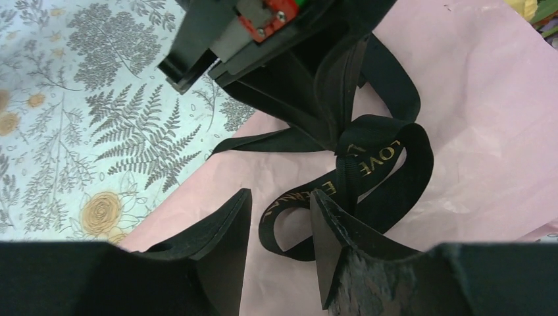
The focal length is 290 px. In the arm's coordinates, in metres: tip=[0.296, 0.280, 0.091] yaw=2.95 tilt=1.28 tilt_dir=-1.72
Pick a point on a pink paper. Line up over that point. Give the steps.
Pink paper: at (479, 62)
Going straight down, the gripper lands at: (287, 208)
Offset right in the image ~ 0.126 m
Offset up in the image ~ 0.087 m
Image right, in the arm's axes = (cos(yaw), sin(yaw)) = (cos(2.95), sin(2.95)) = (-0.982, 0.190)
Image up, in the arm's axes = (-sin(yaw), cos(yaw)) = (-0.190, -0.982)
Move = offset right * image right + offset up * image up = 0.126 * (-0.982, 0.190) + 0.087 * (-0.190, -0.982) = (-0.140, -0.061) m
New position = tip + move = (0.296, 0.280) + (-0.140, -0.061) = (0.156, 0.219) m
Length of the move = sqrt((-0.140)**2 + (-0.061)**2) = 0.153 m
Already lined up (within 0.02 m)? 0.153 >= 0.02, so no
